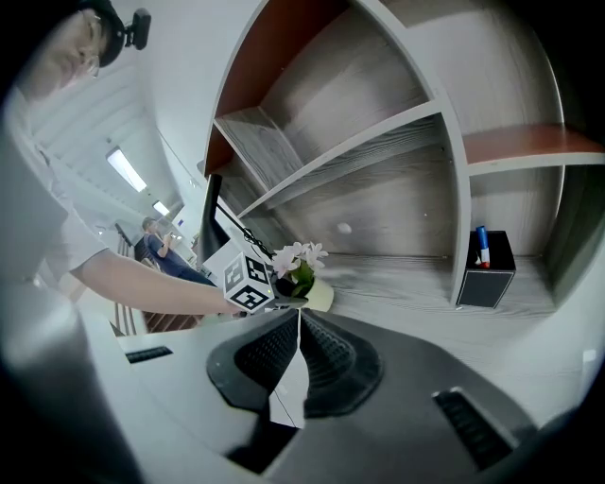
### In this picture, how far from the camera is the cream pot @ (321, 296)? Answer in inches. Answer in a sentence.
The camera sees the cream pot @ (321, 296) at a depth of 14.1 inches.

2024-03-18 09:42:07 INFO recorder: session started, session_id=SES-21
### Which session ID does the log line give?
The session ID in the log line is SES-21.

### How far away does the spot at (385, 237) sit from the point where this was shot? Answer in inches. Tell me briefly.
The camera depth at the spot at (385, 237) is 14.6 inches.

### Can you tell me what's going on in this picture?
A wide-angle view from a gripper shows a shelving unit with a potted flower and a dark box holding markers, while a person in glasses and a cap leans in from the left with an arm stretched out.

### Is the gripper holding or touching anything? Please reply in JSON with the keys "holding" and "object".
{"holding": true, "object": "thin white pointed piece"}

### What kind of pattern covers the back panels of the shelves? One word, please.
Woodgrain

